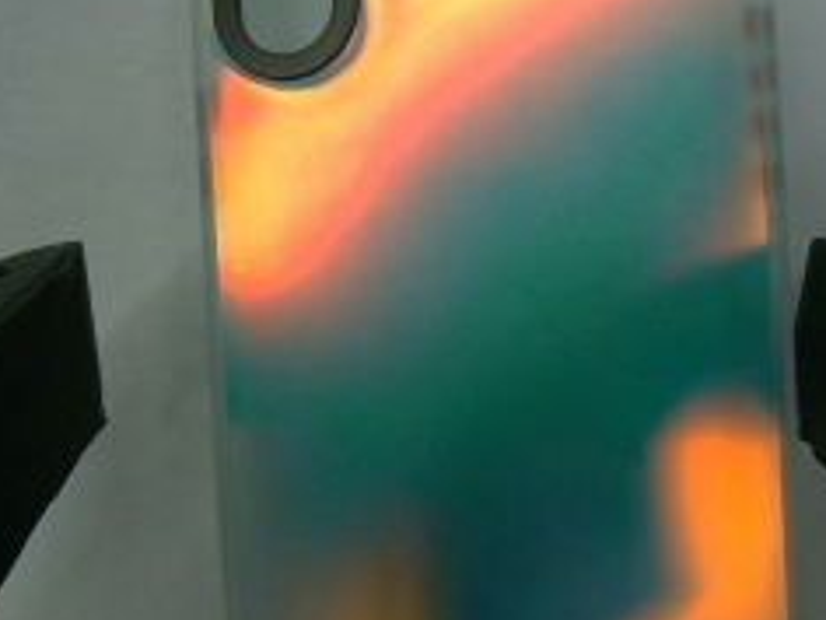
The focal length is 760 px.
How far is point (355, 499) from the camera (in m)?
0.094
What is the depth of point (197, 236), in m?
0.113
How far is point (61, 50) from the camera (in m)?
0.115
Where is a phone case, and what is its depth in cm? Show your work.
Position in the image: (495, 232)
Edge pixels: (203, 221), (777, 215)
Apparent size = sqrt((777 - 203)**2 + (221 - 215)**2) = 574 px
Actual size ~ 8.0 cm
Distance from the camera = focal length * actual size / apparent size = 760 * 8.0 / 574 = 10.6 cm
